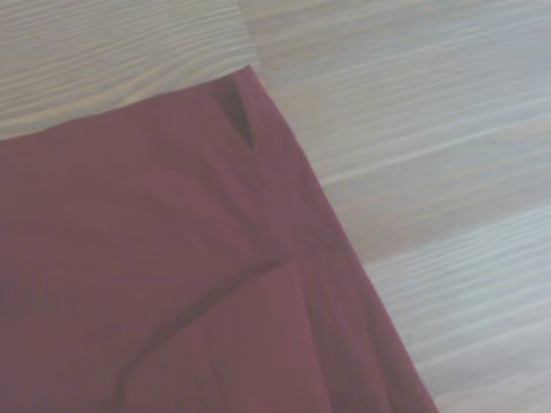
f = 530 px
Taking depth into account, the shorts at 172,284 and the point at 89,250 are 0.031 m apart.
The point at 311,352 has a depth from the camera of 0.182 m.
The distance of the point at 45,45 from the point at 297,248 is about 0.124 m.
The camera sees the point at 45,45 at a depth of 0.205 m.
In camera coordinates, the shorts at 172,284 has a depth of 0.185 m.
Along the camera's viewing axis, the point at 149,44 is 0.207 m out.
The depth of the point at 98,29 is 0.207 m.
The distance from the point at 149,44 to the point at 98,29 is 0.020 m.
